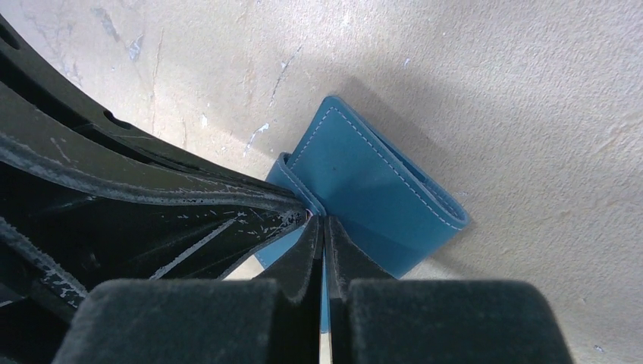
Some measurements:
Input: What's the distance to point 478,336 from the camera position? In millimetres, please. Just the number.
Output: 31
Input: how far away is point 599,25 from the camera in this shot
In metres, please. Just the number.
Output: 0.09
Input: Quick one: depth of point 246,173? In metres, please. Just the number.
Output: 0.20
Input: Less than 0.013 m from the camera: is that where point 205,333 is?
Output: no
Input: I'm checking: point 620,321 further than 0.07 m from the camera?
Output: yes
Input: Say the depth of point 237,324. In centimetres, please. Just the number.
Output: 3
